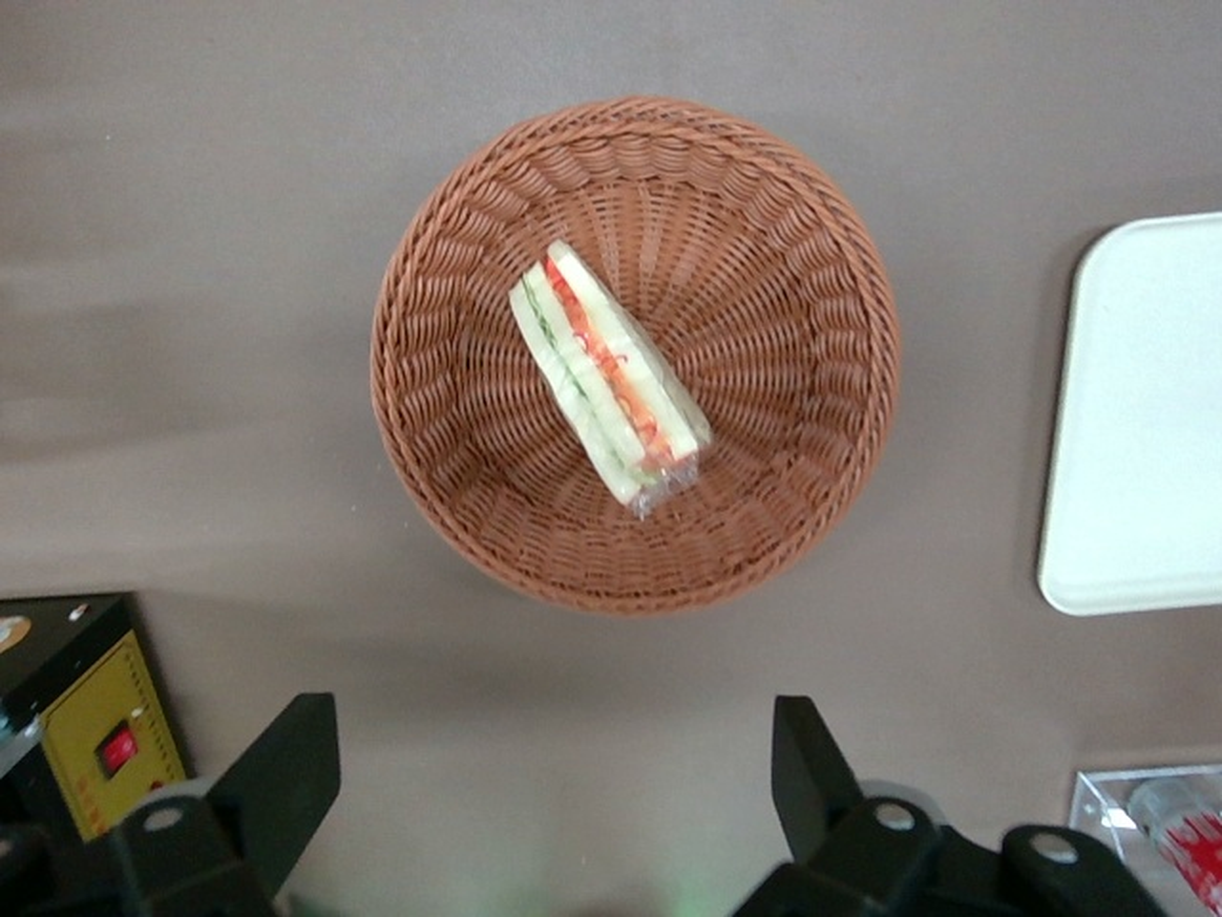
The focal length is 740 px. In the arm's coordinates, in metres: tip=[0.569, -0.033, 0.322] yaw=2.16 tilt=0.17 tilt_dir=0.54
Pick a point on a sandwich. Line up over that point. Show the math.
Sandwich: at (610, 373)
Where the gripper would land: (591, 433)
Error right in the picture ≈ 0.009 m
Error up in the picture ≈ 0.026 m
Picture right, in the arm's axes = (cos(yaw), sin(yaw)) = (cos(2.16), sin(2.16)) = (-0.556, 0.831)
Picture up, in the arm's axes = (-sin(yaw), cos(yaw)) = (-0.831, -0.556)
Move = error right × picture right + error up × picture up = 0.009 × (-0.556, 0.831) + 0.026 × (-0.831, -0.556) = (-0.027, -0.007) m
New position = tip + move = (0.569, -0.033) + (-0.027, -0.007) = (0.542, -0.040) m
Distance to move = √((-0.027)² + (-0.007)²) = 0.028 m
Already lined up (within 0.02 m)? 0.028 ≥ 0.02, so no
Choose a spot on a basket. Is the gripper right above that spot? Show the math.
Basket: at (459, 495)
Where the gripper would land: (591, 433)
Error right in the picture ≈ -0.085 m
Error up in the picture ≈ -0.060 m
Picture right, in the arm's axes = (cos(yaw), sin(yaw)) = (cos(2.16), sin(2.16)) = (-0.556, 0.831)
Picture up, in the arm's axes = (-sin(yaw), cos(yaw)) = (-0.831, -0.556)
Move = error right × picture right + error up × picture up = -0.085 × (-0.556, 0.831) + (-0.060) × (-0.831, -0.556) = (0.097, -0.037) m
New position = tip + move = (0.569, -0.033) + (0.097, -0.037) = (0.666, -0.070) m
Distance to move = √(0.097² + (-0.037)²) = 0.104 m
Lined up (within 0.02 m)? 0.104 ≥ 0.02, so no
